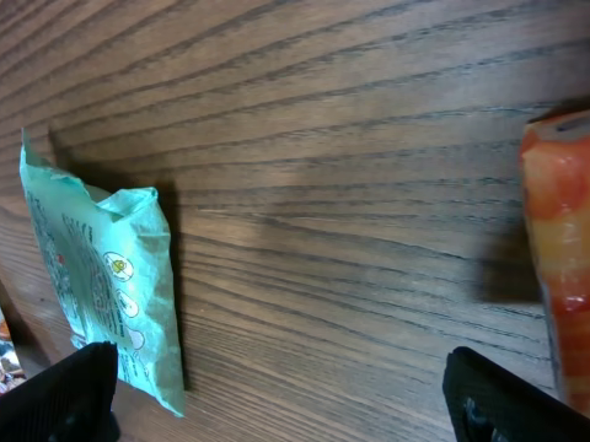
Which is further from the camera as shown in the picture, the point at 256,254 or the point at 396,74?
the point at 256,254

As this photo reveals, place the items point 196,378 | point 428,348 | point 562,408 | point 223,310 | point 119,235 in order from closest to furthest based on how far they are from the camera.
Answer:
point 562,408 < point 428,348 < point 119,235 < point 223,310 < point 196,378

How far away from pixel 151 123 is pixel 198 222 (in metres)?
0.040

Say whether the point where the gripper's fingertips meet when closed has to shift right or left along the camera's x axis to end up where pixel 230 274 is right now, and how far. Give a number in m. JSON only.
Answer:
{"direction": "left", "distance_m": 0.022}

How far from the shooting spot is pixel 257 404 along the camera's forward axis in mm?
180

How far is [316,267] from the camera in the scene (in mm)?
130

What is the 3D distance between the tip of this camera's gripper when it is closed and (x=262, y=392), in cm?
9.0

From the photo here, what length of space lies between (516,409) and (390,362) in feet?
0.214

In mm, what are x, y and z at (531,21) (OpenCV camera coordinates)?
(46, -39, 78)

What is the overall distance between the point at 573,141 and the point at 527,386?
1.70 inches

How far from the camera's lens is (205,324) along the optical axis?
175 mm

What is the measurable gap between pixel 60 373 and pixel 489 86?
0.342ft

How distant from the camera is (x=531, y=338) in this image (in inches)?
4.11

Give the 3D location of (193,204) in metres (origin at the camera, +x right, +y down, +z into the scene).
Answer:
(-0.038, -0.006, 0.147)

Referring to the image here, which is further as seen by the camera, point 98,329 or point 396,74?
point 98,329

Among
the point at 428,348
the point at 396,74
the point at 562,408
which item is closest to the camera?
the point at 562,408

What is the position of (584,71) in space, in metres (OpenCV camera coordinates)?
(0.055, -0.029, 0.077)

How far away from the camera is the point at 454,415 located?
9.2 cm

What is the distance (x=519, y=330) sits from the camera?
105 millimetres

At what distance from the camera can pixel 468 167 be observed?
0.311ft

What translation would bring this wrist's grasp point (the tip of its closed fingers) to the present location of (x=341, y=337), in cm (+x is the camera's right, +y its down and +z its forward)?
(1.9, 0.5, 4.2)

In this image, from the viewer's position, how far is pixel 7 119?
188 mm

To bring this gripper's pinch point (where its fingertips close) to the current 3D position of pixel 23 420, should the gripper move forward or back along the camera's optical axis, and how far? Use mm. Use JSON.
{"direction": "back", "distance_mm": 33}

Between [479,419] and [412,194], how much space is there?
0.173ft

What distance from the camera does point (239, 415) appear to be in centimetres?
19.2

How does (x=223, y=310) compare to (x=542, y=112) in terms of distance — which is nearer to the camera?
(x=542, y=112)

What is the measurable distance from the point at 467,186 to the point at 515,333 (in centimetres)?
4.2
